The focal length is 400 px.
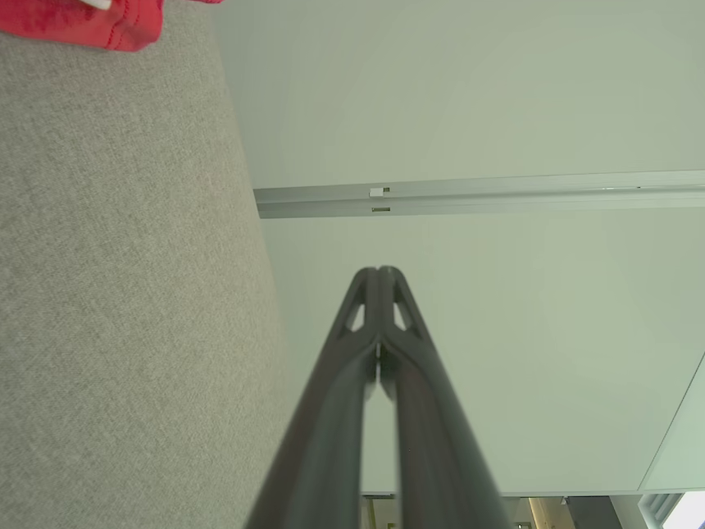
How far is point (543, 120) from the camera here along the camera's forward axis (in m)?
0.609

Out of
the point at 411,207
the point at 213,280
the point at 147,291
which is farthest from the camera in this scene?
the point at 411,207

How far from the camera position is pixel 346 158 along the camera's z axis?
27.66 inches

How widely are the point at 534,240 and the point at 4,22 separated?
760 mm

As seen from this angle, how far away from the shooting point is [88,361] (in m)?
0.183

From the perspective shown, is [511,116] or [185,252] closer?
[185,252]

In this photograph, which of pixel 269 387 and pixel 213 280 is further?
pixel 269 387

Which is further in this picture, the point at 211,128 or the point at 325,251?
the point at 325,251

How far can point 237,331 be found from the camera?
344 mm

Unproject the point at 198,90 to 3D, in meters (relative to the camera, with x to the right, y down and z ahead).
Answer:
(-0.113, -0.128, 0.294)

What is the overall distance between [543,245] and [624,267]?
0.536 ft

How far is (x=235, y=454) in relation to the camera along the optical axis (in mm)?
333

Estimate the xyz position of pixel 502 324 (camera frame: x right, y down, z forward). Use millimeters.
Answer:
(324, 130, 861)

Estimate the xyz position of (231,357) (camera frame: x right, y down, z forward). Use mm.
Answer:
(-98, 76, 332)

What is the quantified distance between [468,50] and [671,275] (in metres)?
0.578

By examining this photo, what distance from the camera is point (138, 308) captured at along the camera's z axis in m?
0.218

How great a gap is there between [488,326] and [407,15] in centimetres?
62.2

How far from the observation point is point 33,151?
155mm

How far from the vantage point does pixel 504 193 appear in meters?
0.688

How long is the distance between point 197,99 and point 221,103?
1.95 inches

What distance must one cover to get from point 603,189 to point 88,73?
28.57 inches

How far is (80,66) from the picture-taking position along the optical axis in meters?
0.179

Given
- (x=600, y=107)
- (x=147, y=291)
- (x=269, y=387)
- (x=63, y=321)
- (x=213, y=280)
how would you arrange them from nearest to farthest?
1. (x=63, y=321)
2. (x=147, y=291)
3. (x=213, y=280)
4. (x=269, y=387)
5. (x=600, y=107)
